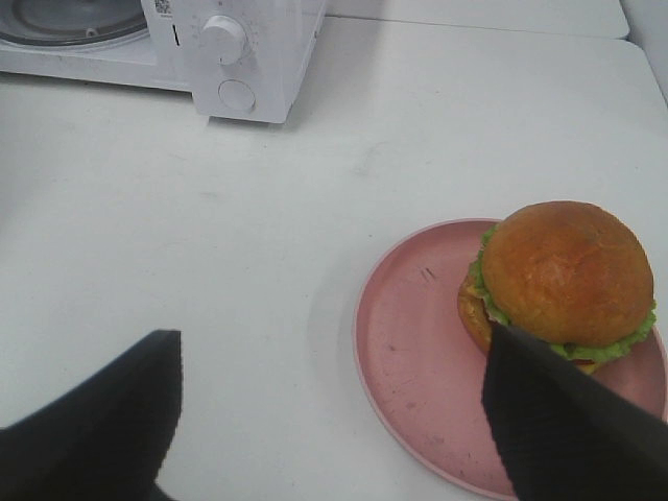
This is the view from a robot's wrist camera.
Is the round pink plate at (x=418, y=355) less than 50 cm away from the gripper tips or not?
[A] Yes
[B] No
[A]
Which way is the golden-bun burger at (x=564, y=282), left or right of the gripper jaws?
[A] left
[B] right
[B]
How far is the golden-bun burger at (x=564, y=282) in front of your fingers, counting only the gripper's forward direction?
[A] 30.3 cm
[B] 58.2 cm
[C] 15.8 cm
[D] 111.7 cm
[C]
